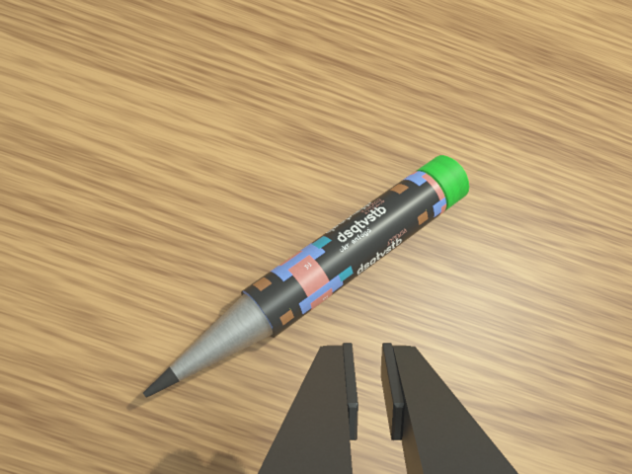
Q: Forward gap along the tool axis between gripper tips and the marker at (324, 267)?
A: 0.050 m
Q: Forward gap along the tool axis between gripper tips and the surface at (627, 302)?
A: 0.073 m
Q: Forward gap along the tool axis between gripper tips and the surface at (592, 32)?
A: 0.152 m
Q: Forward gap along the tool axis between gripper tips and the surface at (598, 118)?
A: 0.123 m
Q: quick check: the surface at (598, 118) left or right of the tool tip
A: right
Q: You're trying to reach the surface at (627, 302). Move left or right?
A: right
